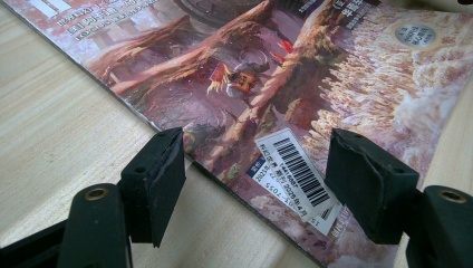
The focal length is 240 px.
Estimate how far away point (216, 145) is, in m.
0.116
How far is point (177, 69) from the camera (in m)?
0.134
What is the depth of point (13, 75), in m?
0.126
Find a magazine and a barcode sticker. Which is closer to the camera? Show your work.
Magazine: at (250, 72), depth ≈ 13.9 cm
Barcode sticker: at (298, 175), depth ≈ 11.3 cm
Compare the depths: 11.3 < 13.9
Closer: barcode sticker
